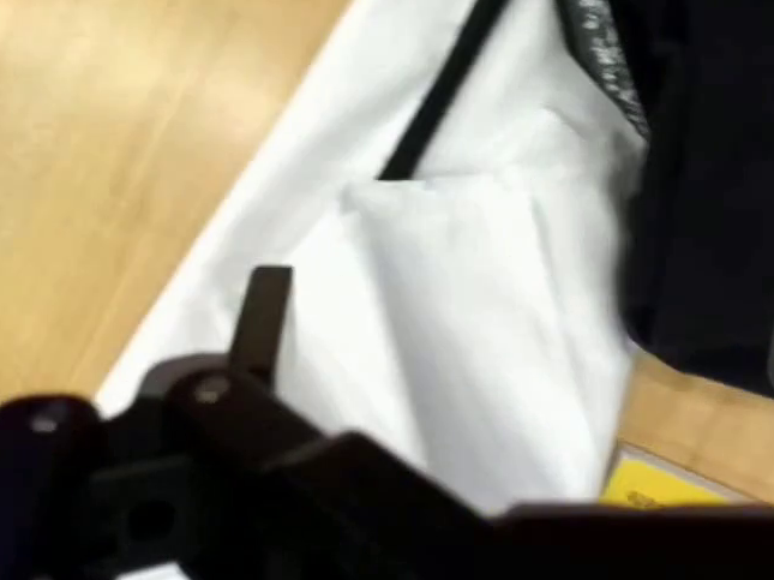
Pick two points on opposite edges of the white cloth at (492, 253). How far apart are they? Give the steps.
Real span ≈ 17.2 cm
Edge pixels: (282, 115), (624, 339)
Span in the image = √((624 - 282)² + (339 - 115)²) = 409 px
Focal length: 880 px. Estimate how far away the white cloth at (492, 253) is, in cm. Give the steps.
Distance from the camera = focal length × real span / span in the image = 880 × 17.2 / 409 = 37.0 cm
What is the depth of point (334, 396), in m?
0.323
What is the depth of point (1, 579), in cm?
8.1
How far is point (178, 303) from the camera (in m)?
0.373
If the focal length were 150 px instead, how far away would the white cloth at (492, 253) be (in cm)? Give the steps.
Distance from the camera = focal length × real span / span in the image = 150 × 17.2 / 409 = 6.3 cm
